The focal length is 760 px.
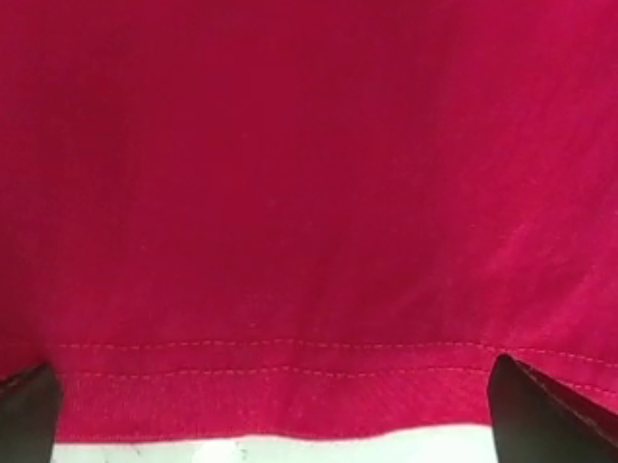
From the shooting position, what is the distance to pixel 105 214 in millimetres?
137

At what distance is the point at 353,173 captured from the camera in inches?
5.59

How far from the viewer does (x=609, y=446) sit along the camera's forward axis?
0.322 ft

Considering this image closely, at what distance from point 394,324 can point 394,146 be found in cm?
4.0

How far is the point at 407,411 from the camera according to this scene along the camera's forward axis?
17.0cm

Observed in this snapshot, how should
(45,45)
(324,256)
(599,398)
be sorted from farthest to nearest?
1. (599,398)
2. (324,256)
3. (45,45)

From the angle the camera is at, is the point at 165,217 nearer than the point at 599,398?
Yes

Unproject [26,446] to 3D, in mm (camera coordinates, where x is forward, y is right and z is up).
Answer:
(127, -49, -37)

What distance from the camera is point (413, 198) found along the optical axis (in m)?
0.146

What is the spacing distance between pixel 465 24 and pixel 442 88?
0.037ft

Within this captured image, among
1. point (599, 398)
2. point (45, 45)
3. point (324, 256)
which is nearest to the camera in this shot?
point (45, 45)

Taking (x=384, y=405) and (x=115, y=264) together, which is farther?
(x=384, y=405)

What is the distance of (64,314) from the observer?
144 millimetres

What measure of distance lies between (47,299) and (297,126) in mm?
57

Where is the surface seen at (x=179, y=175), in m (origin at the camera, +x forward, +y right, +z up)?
(0.136, -0.023, 0.010)

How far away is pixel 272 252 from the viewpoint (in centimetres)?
14.6

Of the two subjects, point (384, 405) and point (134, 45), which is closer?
point (134, 45)

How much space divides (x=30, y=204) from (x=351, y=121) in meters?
0.059

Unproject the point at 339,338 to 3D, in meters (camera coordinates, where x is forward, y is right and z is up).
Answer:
(0.158, 0.006, -0.022)

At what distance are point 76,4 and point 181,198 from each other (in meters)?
0.037

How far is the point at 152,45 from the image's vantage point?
12.5cm

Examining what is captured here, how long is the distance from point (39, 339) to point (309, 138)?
0.214 ft

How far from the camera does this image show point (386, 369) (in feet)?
0.537
